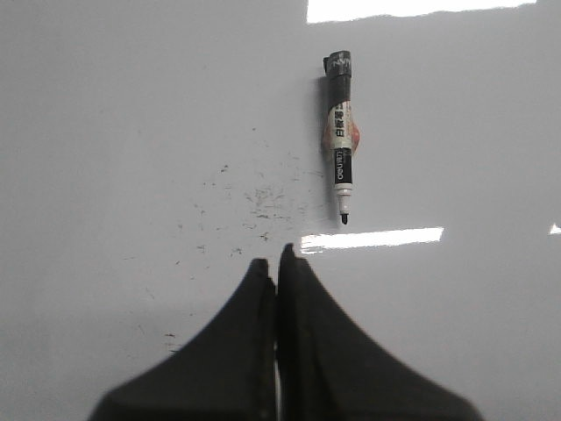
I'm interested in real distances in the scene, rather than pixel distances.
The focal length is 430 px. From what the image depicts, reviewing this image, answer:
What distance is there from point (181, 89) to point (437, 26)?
0.228 meters

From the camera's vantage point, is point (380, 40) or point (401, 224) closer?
point (401, 224)

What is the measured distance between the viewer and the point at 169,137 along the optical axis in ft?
1.165

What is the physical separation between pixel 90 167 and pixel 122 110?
0.175 ft

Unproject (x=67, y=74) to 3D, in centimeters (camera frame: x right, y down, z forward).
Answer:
(-17.8, -9.7, 36.1)

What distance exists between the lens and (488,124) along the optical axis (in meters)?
0.362

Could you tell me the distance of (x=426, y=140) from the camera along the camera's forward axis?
359mm

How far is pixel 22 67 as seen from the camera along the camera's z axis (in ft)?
1.182

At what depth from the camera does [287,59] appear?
1.214 ft

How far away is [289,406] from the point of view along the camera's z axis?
0.286 feet

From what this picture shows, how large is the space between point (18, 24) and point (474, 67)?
390 mm

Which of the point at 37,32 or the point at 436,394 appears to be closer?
the point at 436,394

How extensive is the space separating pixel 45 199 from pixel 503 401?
15.12 inches

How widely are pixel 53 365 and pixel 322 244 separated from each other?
0.221 metres

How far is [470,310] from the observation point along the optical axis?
335mm

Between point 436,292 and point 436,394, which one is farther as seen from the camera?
point 436,292

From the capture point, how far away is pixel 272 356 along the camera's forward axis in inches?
3.43

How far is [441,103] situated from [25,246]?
35.4 centimetres

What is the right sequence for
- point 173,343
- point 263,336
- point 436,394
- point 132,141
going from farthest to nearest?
point 132,141 → point 173,343 → point 263,336 → point 436,394

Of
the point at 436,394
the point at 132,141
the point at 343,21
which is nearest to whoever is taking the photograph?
the point at 436,394

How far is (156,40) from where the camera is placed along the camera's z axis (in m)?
0.369

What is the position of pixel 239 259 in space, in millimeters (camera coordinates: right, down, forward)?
(-33, 54, 340)

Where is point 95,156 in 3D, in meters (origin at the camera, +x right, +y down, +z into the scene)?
(-0.151, -0.028, 0.350)
